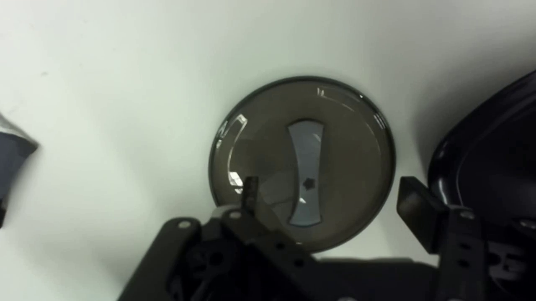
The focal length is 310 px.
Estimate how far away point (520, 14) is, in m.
0.169
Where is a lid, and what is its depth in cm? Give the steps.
Position in the image: (304, 134)
Endpoints: (227, 117), (386, 197)
Size in pixels = √((386 - 227)² + (197 - 117)²) = 178 px
Actual size ≈ 10.9 cm
Depth = focal length × actual size / size in pixels = 310 × 10.9 / 178 = 19.0 cm
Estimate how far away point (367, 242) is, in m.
0.203
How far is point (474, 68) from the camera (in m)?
0.175
